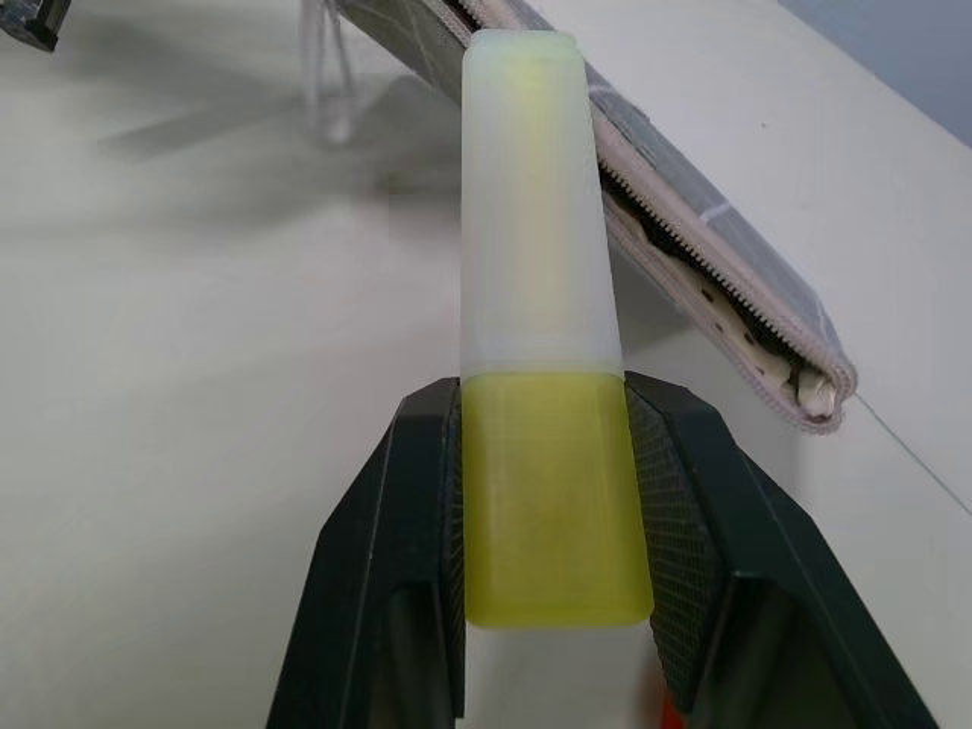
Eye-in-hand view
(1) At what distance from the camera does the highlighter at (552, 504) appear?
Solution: about 8.0 centimetres
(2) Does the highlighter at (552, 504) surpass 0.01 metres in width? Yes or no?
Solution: yes
